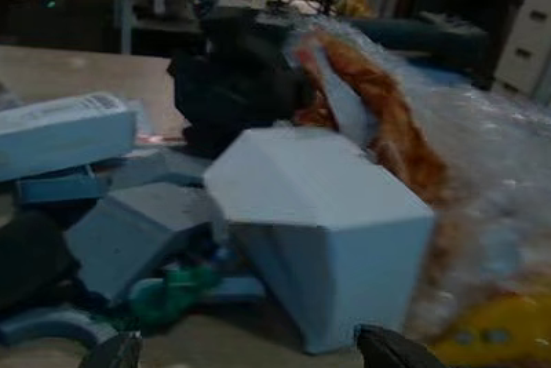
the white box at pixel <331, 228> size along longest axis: 11cm
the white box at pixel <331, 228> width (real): 7cm
